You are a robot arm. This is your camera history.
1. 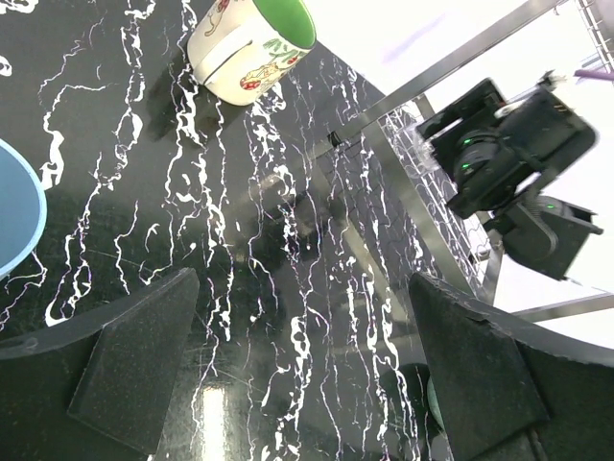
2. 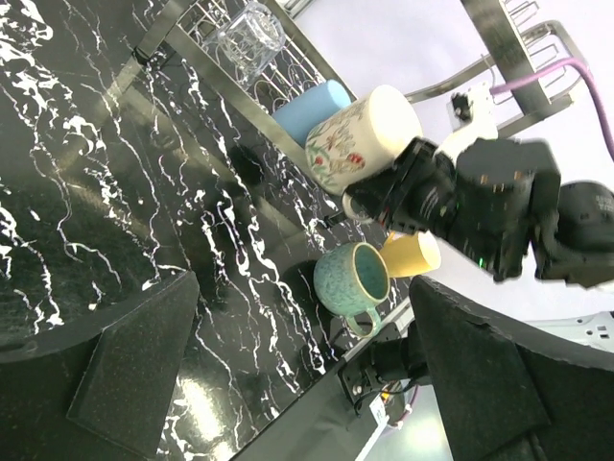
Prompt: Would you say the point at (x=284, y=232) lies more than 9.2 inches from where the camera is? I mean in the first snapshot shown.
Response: yes

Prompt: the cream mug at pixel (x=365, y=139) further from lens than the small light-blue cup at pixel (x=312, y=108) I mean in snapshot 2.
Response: no

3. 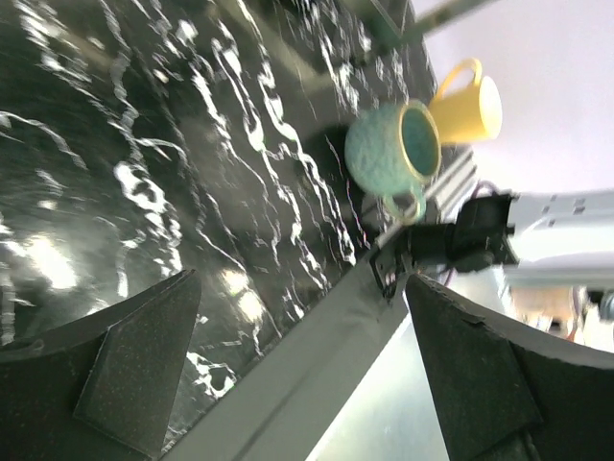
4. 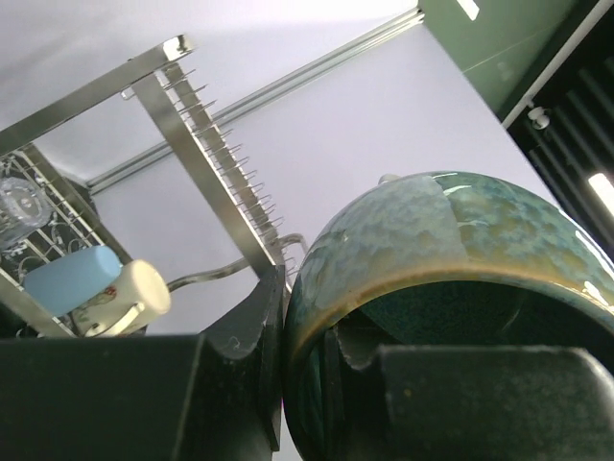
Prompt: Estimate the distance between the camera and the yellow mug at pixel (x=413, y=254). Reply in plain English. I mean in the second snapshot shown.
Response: The z-distance from the camera to the yellow mug at pixel (x=413, y=254) is 26.9 inches.

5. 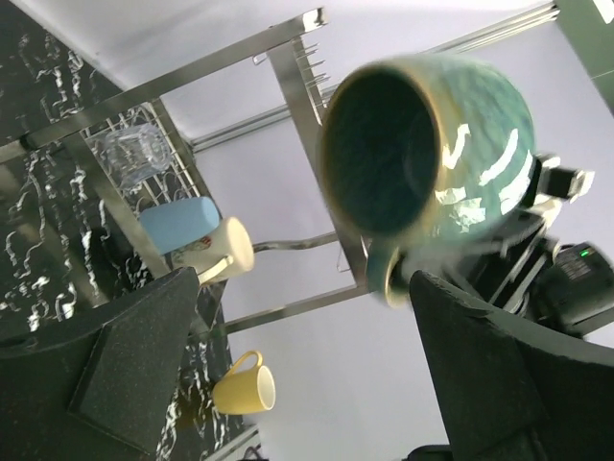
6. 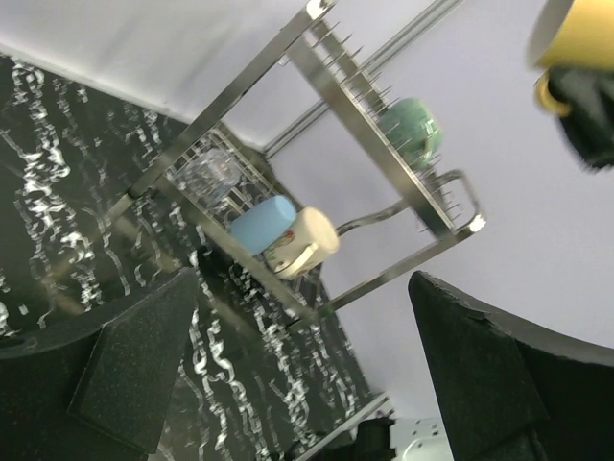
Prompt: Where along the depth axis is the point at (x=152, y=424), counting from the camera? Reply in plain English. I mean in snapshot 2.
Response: The point at (x=152, y=424) is at a depth of 4.2 inches.

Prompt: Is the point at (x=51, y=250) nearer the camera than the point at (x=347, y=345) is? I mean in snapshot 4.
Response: no

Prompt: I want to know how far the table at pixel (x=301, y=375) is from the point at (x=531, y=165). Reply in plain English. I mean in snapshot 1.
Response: From the table at pixel (x=301, y=375) to the point at (x=531, y=165) it is 11.7 inches.

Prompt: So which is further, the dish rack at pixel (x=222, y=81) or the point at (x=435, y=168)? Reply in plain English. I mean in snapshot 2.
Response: Of the dish rack at pixel (x=222, y=81) and the point at (x=435, y=168), the camera is farther from the dish rack at pixel (x=222, y=81).

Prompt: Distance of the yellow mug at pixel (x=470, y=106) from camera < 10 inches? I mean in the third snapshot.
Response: no

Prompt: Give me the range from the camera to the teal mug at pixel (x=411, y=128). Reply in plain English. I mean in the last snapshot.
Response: The distance between the camera and the teal mug at pixel (x=411, y=128) comes out to 23.6 inches.

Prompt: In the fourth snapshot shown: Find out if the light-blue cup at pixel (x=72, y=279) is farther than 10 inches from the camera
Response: yes

